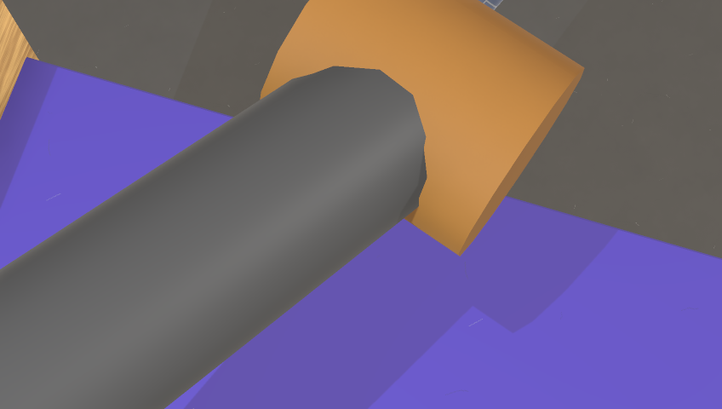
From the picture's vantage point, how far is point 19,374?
39.2 centimetres

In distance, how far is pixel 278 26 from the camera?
1.74 meters

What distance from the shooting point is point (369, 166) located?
479mm

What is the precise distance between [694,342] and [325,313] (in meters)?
0.32

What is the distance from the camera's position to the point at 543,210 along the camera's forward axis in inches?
40.57

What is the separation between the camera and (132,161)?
3.398 ft

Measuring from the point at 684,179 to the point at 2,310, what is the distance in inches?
55.50

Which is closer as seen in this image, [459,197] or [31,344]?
[31,344]

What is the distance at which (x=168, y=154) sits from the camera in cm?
103.8

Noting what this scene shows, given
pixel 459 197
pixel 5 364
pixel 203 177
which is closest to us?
pixel 5 364

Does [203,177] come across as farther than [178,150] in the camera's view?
No

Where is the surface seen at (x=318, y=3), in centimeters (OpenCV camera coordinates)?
(-1.8, -8.7, 50.4)

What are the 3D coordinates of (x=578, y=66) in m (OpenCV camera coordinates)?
(0.098, -0.062, 0.525)

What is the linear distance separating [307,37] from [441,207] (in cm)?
9.4

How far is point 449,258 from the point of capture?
1.02 meters

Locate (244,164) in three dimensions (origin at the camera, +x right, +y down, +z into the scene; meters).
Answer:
(-0.046, -0.016, 0.457)

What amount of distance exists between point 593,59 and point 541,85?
50.16 inches

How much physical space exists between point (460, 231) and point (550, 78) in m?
0.08

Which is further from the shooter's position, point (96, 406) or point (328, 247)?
point (328, 247)

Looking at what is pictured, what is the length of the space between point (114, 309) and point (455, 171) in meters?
0.16

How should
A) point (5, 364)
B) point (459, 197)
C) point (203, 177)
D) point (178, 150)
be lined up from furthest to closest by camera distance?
point (178, 150) → point (459, 197) → point (203, 177) → point (5, 364)

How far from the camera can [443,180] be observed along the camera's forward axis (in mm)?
501

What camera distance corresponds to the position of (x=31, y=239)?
1014mm
